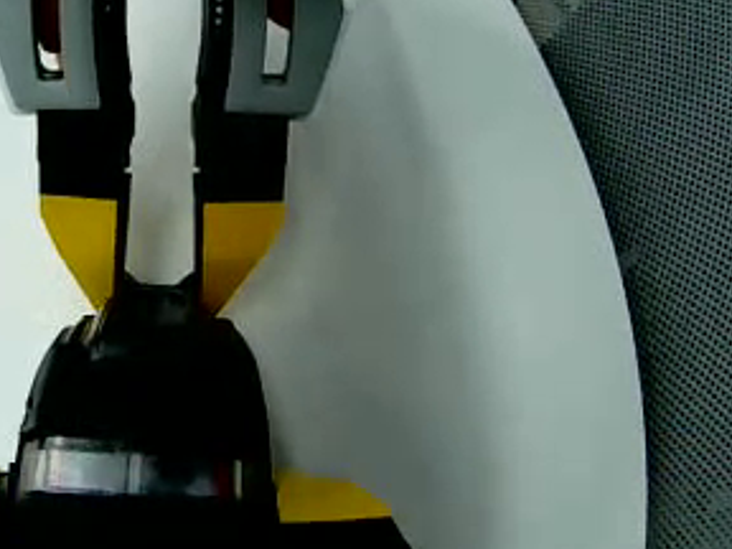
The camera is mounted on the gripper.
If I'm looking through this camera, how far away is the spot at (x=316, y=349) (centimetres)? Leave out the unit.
17.4
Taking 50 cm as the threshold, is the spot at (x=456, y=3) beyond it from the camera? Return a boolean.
False
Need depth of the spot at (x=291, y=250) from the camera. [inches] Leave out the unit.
7.2
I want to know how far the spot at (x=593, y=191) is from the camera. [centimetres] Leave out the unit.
24.7
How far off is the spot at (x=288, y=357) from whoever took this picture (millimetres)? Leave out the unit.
170
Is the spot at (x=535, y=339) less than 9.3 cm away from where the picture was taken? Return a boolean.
False
